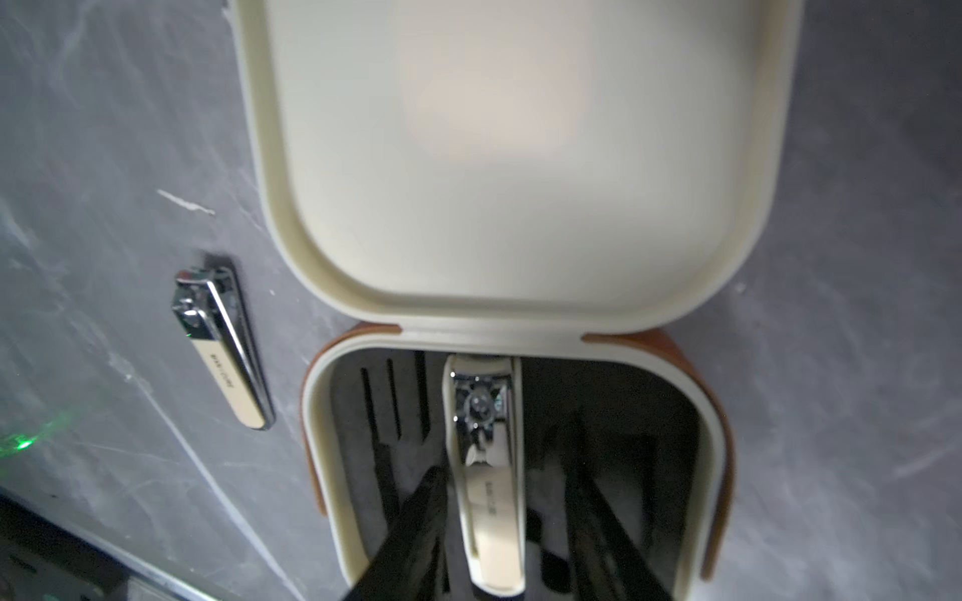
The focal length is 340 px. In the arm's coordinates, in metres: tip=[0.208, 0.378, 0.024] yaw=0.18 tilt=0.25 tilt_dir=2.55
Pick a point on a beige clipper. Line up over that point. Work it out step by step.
Beige clipper: at (494, 520)
Going straight down, the gripper lands at: (488, 488)
Offset right in the image ≈ 0.002 m
Offset up in the image ≈ -0.011 m
Image right, in the arm's axes = (cos(yaw), sin(yaw)) = (cos(0.18), sin(0.18)) = (0.984, 0.179)
Image up, in the arm's axes = (-sin(yaw), cos(yaw)) = (-0.179, 0.984)
Move = offset right * image right + offset up * image up = 0.002 * (0.984, 0.179) + (-0.011) * (-0.179, 0.984) = (0.004, -0.010) m
New position = tip + move = (0.208, 0.378) + (0.004, -0.010) = (0.212, 0.368) m
Length of the move = sqrt(0.004^2 + (-0.010)^2) = 0.011 m
Lined up to begin with (within 0.02 m)? 0.011 < 0.02, so yes
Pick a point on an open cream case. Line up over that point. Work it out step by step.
Open cream case: at (520, 156)
Going straight down, the gripper lands at: (488, 488)
Offset right in the image ≈ 0.006 m
Offset up in the image ≈ 0.082 m
Image right, in the arm's axes = (cos(yaw), sin(yaw)) = (cos(0.18), sin(0.18)) = (0.984, 0.179)
Image up, in the arm's axes = (-sin(yaw), cos(yaw)) = (-0.179, 0.984)
Move = offset right * image right + offset up * image up = 0.006 * (0.984, 0.179) + 0.082 * (-0.179, 0.984) = (-0.009, 0.082) m
New position = tip + move = (0.208, 0.378) + (-0.009, 0.082) = (0.199, 0.460) m
Length of the move = sqrt((-0.009)^2 + 0.082^2) = 0.082 m
Lined up to begin with (within 0.02 m)? 0.082 >= 0.02, so no
